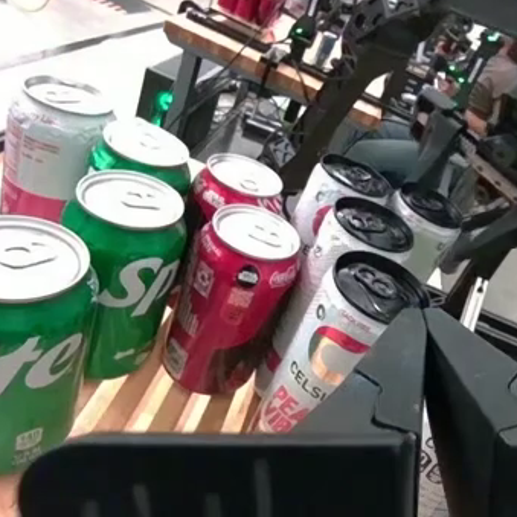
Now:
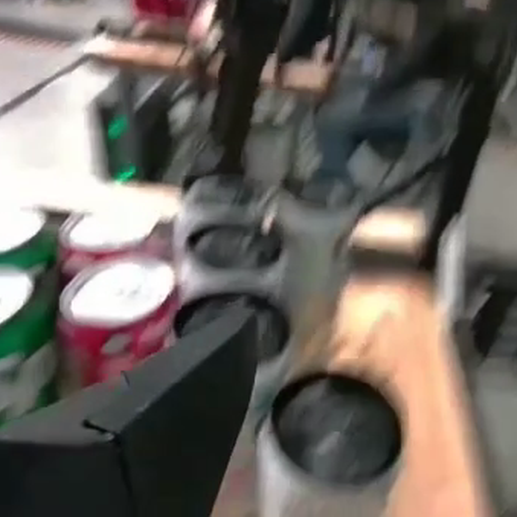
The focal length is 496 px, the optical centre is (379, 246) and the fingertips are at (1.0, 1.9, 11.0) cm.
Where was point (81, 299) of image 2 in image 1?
[225, 228]
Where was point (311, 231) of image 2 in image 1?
[425, 236]
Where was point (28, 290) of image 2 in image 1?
[181, 206]
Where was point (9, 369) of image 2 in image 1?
[153, 271]
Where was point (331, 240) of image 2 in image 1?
[439, 249]
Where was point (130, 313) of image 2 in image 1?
[265, 254]
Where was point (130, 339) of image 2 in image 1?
[261, 276]
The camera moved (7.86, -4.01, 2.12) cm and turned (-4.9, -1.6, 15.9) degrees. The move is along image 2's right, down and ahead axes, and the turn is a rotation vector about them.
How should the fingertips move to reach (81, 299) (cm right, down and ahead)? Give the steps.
In image 1: (225, 228)
Lens distortion: small
With the camera's turn undone = (225, 228) rotated by (4.9, 1.6, -15.9) degrees = (235, 227)
Parallax in x = 235 - 81 = 154 px
Pixels from centre = 235 - 379 = -144 px
Depth = (focal length * move right - pixels from centre * move ahead) / parallax = (496 * 7.86 - (-144) * 2.12) / 154 = (3898.56 - (-305.28)) / 154 = 4203.84 / 154 = 27.3 cm
Right of the camera: about -16.6 cm
Down from the camera: about 3.0 cm
From the fingertips = (right, down, depth) - fingertips = (-16.6, 3.0, 27.3) - (1.0, 1.9, 11.0) = (-17.6, 1.1, 16.3) cm
Between the fingers? no
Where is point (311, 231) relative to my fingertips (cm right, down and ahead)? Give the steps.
In image 1: (425, 236)
Lens distortion: small
With the camera's turn undone = (425, 236) rotated by (4.9, 1.6, -15.9) degrees = (429, 180)
Parallax in x = 429 - 311 = 118 px
Pixels from centre = 429 - 379 = 50 px
Depth = (focal length * move right - pixels from centre * move ahead) / parallax = (496 * 7.86 - 50 * 2.12) / 118 = (3898.56 - 106) / 118 = 3792.56 / 118 = 32.1 cm
Right of the camera = (x - centre x) * depth / focal length = (311 - 379) * 32.1 / 496 = -4.4 cm
Down from the camera = (y - centre y) * depth / focal length = (231 - 246) * 32.1 / 496 = -1.0 cm
From the fingertips = (right, down, depth) - fingertips = (-4.4, -1.0, 32.1) - (1.0, 1.9, 11.0) = (-5.4, -2.9, 21.1) cm
Between the fingers? no
